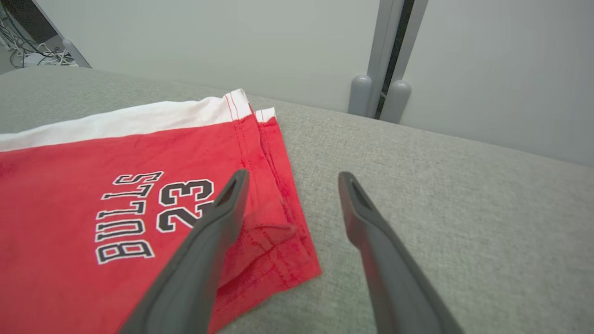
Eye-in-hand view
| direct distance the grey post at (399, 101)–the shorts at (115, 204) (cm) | 45.6 |
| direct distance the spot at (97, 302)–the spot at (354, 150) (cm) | 17.1 |
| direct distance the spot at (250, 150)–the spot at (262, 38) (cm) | 38.2 |
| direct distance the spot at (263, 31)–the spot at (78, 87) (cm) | 31.8 |
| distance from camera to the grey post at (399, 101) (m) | 0.437 |
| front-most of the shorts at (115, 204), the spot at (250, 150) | shorts at (115, 204) |
